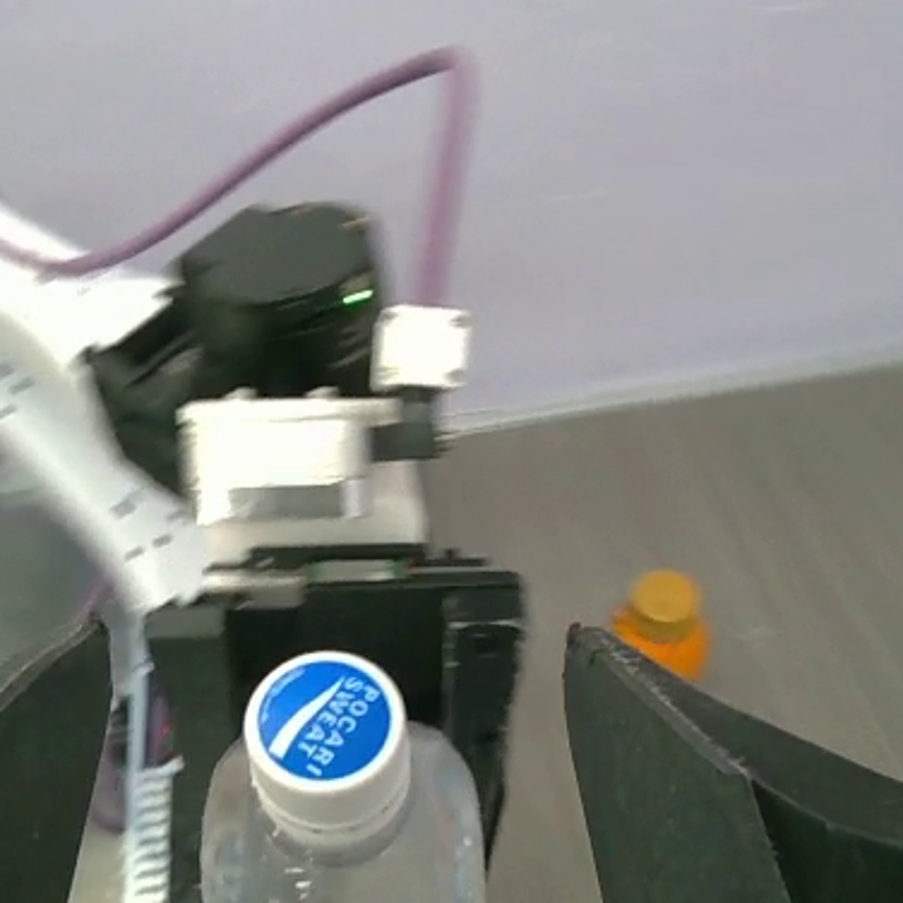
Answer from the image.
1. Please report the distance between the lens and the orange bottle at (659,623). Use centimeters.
55.5
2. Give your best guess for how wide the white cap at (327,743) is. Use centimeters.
2.8
